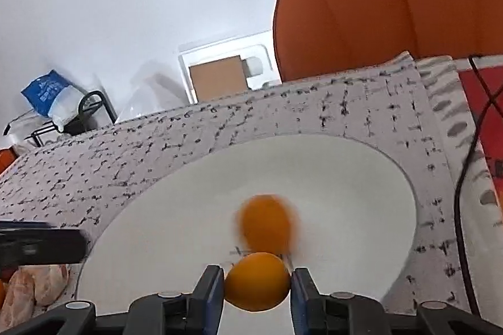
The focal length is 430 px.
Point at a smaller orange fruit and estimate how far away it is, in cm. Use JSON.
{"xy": [265, 219], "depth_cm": 24.6}
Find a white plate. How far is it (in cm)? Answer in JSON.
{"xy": [353, 201], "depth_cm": 26.0}
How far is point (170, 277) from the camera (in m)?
0.272
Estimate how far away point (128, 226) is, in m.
0.292
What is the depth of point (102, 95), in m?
1.993
